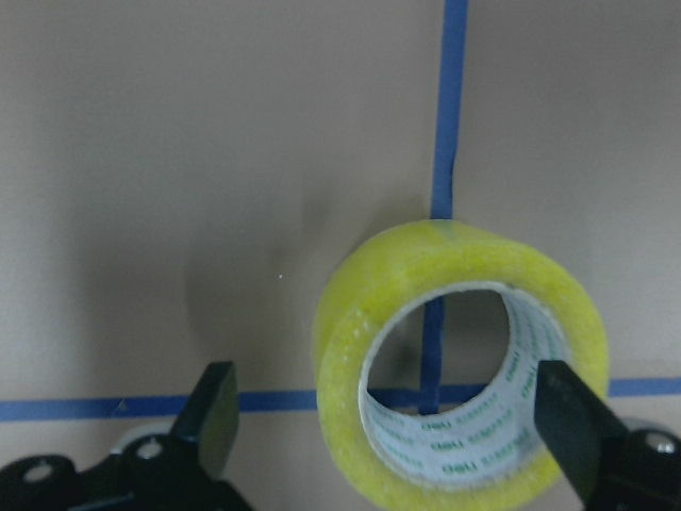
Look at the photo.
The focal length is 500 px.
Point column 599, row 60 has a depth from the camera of 21.5 centimetres.
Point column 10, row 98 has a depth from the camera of 19.0 centimetres.
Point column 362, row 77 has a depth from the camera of 20.4 centimetres.
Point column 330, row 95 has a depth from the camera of 20.4 centimetres.
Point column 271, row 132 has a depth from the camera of 20.4 centimetres.
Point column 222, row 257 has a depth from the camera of 21.2 centimetres.
